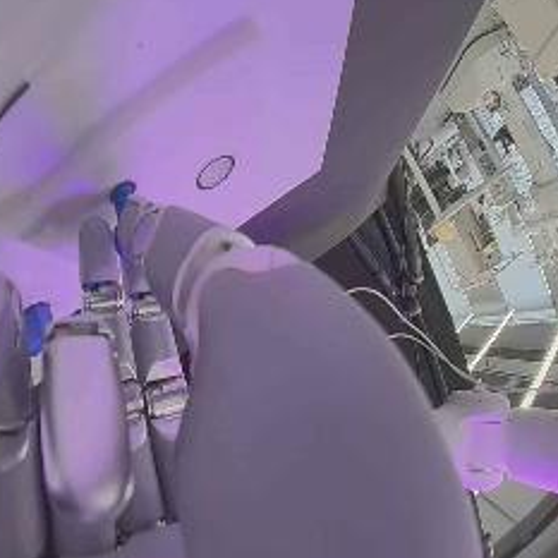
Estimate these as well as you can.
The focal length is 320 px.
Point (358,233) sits 71 cm from the camera.
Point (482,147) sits 291 cm from the camera.
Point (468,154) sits 303 cm from the camera.
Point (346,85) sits 18 cm from the camera.
